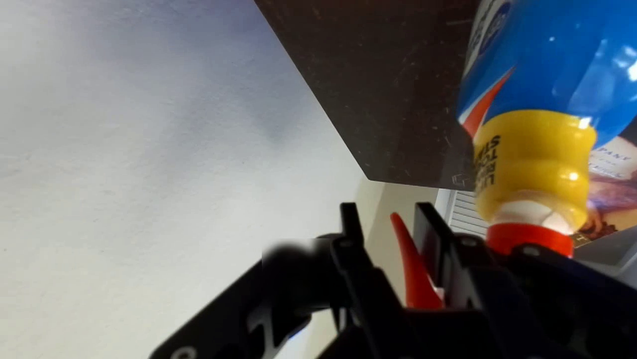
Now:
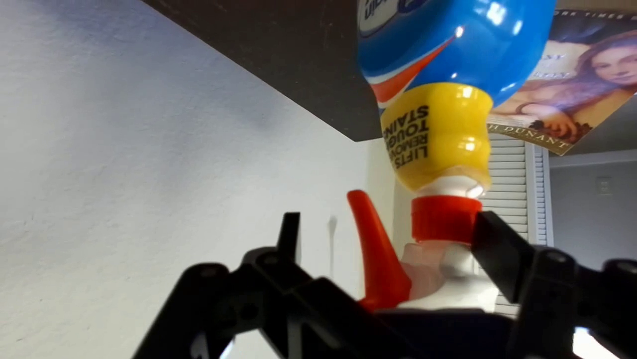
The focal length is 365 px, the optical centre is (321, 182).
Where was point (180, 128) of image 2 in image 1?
[200, 114]
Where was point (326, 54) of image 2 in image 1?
[391, 89]
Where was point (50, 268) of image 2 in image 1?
[27, 217]
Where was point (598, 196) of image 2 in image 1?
hidden
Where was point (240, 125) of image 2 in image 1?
[255, 130]
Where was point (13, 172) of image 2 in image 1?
[26, 103]
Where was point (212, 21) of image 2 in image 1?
[300, 23]
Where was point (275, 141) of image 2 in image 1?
[280, 155]
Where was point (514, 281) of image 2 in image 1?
on the gripper
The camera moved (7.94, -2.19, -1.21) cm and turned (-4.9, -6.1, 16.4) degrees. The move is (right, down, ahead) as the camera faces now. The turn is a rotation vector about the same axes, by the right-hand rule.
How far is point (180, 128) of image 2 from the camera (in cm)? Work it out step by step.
Match in image 1: (200, 114)
Lens distortion: small
Without the rotation = (200, 114) rotated by (4.9, 6.1, -16.4) degrees = (222, 115)
Shift in x = 222 - 180 = 42 px
Pixels from centre = 222 - 321 = -99 px
Depth = (focal length · move right - pixels from centre · move ahead) / shift = (365 · 7.94 - (-99) · (-1.21)) / 42 = (2898.1 - 119.79) / 42 = 2778.31 / 42 = 66.2 cm
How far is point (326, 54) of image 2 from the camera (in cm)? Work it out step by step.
Match in image 1: (391, 89)
Lens distortion: small
Without the rotation = (391, 89) rotated by (4.9, 6.1, -16.4) degrees = (399, 30)
Shift in x = 399 - 326 = 73 px
Pixels from centre = 399 - 321 = 78 px
Depth = (focal length · move right - pixels from centre · move ahead) / shift = (365 · 7.94 - 78 · (-1.21)) / 73 = (2898.1 - (-94.38)) / 73 = 2992.48 / 73 = 41.0 cm
